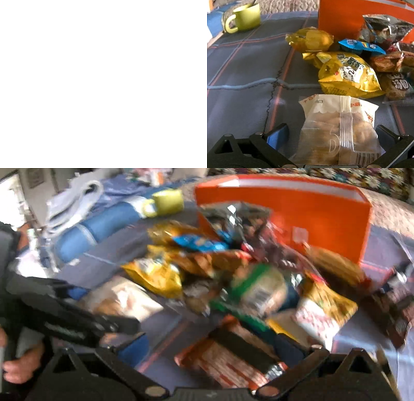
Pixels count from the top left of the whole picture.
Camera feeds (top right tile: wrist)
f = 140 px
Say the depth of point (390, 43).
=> About 8.5 inches.
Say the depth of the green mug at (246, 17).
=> About 14.8 inches.
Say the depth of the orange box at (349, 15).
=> About 10.2 inches.
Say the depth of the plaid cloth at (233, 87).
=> About 8.6 inches.
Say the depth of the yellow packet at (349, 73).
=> About 6.3 inches.
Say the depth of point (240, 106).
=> About 7.4 inches.
